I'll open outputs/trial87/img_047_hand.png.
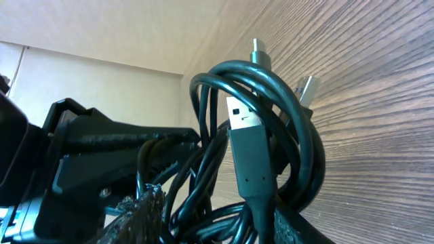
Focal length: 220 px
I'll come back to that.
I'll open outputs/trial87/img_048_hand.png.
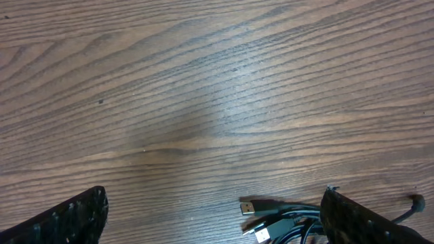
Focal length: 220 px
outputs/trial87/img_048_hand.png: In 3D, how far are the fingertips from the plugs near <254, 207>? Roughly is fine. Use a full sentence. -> The gap between the jaw tips and the plugs near <254, 207> is about 0.16 m.
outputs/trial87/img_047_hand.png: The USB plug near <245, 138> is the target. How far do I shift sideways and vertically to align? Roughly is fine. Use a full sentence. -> For a straight-on approach to the USB plug near <245, 138>, shift the end effector 0.01 m to the right and 0.03 m up.
